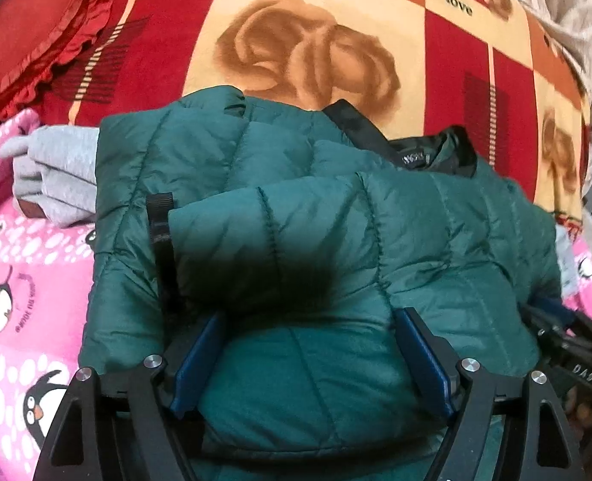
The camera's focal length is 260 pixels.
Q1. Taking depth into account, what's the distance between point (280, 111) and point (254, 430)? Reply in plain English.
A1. 0.214 meters or so.

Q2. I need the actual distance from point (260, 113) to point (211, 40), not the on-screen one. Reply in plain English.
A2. Roughly 0.130 meters in a straight line.

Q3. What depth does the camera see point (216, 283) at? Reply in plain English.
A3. Point (216, 283) sits about 0.102 meters away.

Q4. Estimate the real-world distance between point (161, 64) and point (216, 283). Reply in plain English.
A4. I'd say 0.256 meters.

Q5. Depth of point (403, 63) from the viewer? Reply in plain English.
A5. The camera is 0.245 meters from point (403, 63).

